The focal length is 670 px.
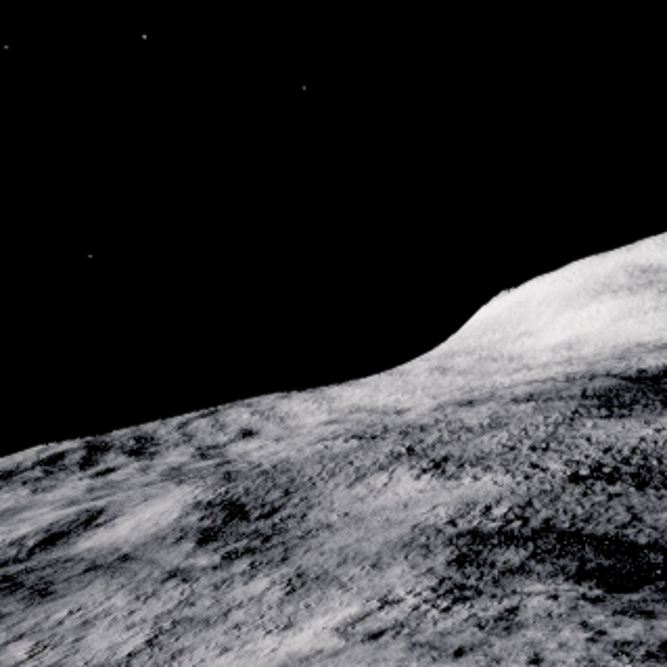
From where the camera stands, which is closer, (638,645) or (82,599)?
(638,645)

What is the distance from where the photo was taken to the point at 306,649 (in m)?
15.4

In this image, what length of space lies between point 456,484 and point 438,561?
22.3 metres

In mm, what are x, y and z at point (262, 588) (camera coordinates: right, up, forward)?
(-3100, -11328, 28008)

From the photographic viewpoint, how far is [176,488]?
3075 inches

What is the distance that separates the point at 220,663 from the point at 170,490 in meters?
64.0

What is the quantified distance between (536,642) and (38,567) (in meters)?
49.5

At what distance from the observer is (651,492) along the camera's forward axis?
107 ft

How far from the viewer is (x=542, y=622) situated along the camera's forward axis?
12.3 m

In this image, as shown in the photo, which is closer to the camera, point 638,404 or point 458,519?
point 458,519

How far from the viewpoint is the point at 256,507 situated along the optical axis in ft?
185

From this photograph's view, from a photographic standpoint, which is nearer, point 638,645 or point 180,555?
point 638,645

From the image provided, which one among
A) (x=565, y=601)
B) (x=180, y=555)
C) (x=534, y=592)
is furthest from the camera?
(x=180, y=555)

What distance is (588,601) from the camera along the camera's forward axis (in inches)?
534

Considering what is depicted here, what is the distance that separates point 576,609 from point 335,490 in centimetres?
4565

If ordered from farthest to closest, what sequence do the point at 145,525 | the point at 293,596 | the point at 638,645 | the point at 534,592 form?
the point at 145,525
the point at 293,596
the point at 534,592
the point at 638,645

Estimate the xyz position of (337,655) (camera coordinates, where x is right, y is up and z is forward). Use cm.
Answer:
(8, -726, 1395)

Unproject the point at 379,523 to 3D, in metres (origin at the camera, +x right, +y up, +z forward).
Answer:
(2.85, -11.98, 39.60)

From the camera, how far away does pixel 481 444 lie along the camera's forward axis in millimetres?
62833

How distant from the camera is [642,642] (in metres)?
8.44

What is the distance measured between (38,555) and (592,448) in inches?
1922

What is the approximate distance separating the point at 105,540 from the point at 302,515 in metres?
19.4

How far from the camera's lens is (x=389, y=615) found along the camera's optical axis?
17.7 metres
